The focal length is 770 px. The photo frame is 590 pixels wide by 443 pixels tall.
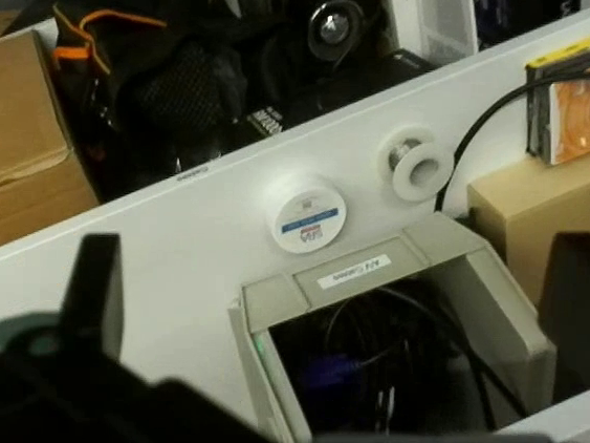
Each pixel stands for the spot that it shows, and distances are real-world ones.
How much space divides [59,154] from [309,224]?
8.68 inches

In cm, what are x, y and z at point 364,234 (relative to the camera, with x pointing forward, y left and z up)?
(68.1, -5.9, -1.1)

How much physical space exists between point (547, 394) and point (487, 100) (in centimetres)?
24.2

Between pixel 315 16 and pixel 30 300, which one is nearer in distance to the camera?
pixel 30 300

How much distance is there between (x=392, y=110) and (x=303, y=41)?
0.219m

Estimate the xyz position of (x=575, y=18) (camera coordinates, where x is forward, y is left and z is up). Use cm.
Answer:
(66.5, -22.9, 16.7)

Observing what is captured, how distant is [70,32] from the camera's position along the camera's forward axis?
2.623 ft

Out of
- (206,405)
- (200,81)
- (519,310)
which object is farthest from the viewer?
(200,81)

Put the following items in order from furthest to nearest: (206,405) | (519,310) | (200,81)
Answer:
(200,81) → (519,310) → (206,405)

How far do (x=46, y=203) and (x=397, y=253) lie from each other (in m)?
0.301

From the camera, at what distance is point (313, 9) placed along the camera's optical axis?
2.638ft

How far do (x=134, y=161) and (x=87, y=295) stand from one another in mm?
629

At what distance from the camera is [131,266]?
0.620 m

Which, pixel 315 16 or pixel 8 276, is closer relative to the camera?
pixel 8 276

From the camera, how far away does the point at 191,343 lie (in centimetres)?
67.8

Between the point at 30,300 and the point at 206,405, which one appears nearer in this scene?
the point at 206,405

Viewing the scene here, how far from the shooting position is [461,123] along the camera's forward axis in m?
0.664

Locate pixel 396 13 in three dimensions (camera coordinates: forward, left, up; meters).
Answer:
(0.822, -0.104, 0.218)

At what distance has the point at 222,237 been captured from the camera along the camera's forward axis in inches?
25.05

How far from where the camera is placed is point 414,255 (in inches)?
24.77

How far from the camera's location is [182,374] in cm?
69.1

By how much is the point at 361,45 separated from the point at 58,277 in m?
0.423

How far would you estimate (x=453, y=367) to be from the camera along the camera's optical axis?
0.637 meters
